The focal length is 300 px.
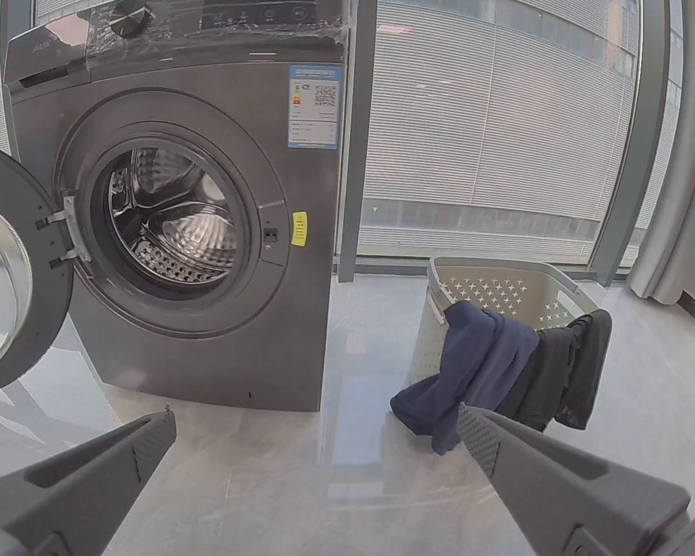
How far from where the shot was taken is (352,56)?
84.0 centimetres

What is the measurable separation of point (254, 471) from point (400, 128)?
4.004ft

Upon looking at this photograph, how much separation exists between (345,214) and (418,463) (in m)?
0.840

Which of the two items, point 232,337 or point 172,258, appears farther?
point 172,258

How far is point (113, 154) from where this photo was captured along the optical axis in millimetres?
358

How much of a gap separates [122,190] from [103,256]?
0.309 m

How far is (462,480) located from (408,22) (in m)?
1.422

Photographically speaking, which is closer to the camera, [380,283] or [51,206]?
[51,206]

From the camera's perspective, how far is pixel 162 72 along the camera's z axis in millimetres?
306

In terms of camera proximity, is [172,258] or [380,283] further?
[380,283]

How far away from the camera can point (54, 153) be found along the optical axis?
13.31 inches

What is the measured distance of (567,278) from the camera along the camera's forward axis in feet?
2.225

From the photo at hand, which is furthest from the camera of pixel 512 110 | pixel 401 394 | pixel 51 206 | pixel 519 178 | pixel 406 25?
pixel 519 178

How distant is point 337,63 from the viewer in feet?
1.090

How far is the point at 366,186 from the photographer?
122.3 centimetres

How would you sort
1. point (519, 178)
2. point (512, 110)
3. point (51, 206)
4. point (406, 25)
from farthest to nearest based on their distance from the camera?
point (519, 178) → point (512, 110) → point (406, 25) → point (51, 206)

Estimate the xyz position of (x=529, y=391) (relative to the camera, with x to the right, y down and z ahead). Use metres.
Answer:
(0.378, 0.235, 0.556)

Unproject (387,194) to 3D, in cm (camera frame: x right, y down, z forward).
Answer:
(17.4, -35.3, 125.2)

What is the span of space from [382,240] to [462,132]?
58.0 cm

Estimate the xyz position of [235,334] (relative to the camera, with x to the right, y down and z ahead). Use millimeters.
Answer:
(-212, 109, 545)

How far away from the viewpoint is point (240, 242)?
45.3cm

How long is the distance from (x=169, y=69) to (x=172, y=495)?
759 mm

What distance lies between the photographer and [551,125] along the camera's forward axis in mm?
1139
